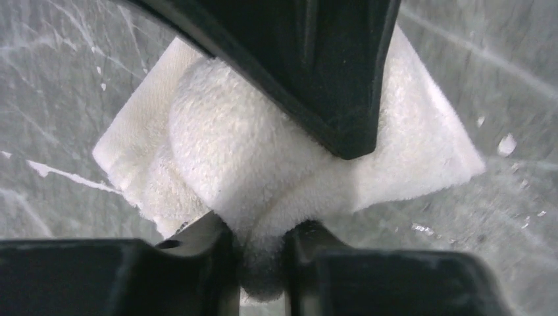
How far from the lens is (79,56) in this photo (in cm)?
18.5

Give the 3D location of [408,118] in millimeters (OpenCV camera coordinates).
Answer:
(40, -13, 87)

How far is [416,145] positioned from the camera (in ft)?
0.298

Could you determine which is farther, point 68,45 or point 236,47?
point 68,45

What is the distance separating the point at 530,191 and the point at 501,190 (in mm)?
11

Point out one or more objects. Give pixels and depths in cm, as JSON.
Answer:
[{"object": "cream towel", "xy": [224, 145], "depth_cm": 8.7}]

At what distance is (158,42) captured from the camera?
0.545 ft

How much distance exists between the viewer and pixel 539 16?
0.114 meters

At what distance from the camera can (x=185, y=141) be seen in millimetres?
93

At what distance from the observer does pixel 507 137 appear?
0.406 ft

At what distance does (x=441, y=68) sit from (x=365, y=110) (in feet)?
0.232

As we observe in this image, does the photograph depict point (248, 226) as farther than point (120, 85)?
No

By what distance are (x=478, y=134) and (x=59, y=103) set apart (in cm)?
25.6

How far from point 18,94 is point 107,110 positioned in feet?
0.275

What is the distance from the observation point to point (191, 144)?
9.2 cm

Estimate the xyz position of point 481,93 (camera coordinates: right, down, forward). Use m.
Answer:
(0.090, -0.029, 0.124)

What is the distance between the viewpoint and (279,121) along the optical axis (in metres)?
0.085

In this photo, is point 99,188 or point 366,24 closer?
point 366,24
